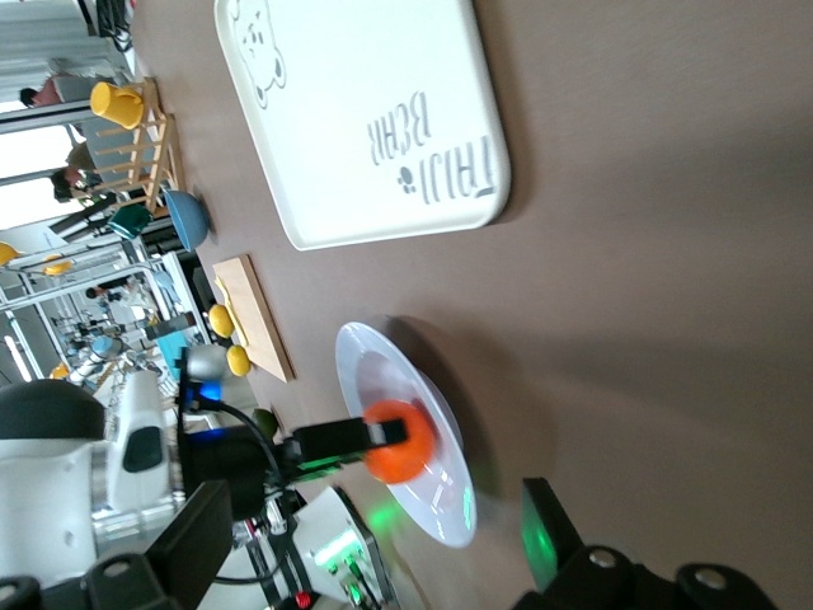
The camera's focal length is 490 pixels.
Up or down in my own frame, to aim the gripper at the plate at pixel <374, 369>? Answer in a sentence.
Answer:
You'd move down.
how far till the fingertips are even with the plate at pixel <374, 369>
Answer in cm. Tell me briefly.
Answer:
31.4 centimeters forward.
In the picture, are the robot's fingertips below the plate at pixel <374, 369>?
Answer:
Yes.
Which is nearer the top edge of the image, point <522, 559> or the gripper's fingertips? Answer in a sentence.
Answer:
The gripper's fingertips are closer to the top edge than point <522, 559>.
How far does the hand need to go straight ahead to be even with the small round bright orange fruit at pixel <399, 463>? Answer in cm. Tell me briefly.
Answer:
Close to 26.3 centimeters.
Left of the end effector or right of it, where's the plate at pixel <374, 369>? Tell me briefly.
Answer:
Looks like left.
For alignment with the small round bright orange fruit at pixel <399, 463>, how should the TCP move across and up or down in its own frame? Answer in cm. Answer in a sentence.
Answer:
Go 0.4 centimeters right and 11.0 centimeters down.
